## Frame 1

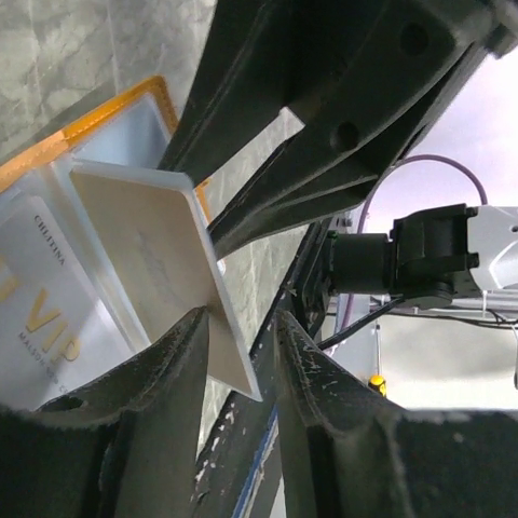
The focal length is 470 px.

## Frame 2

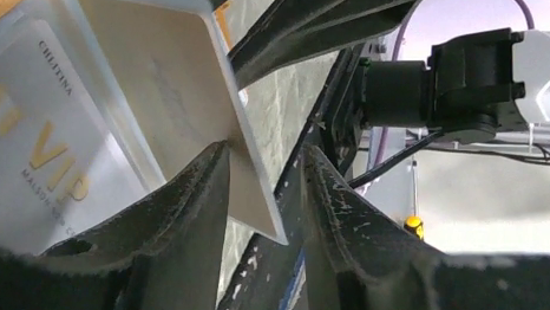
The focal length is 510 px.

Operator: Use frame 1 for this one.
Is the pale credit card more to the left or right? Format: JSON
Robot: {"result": "left"}
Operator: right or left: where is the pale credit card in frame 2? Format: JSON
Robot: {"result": "left"}
